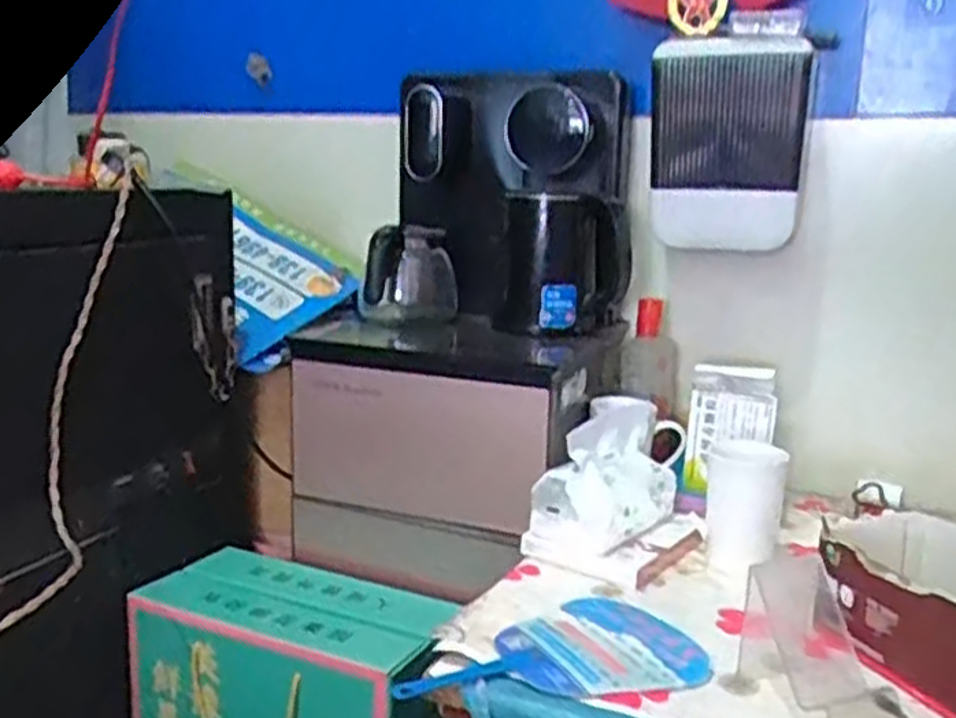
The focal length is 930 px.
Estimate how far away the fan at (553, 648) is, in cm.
76.2
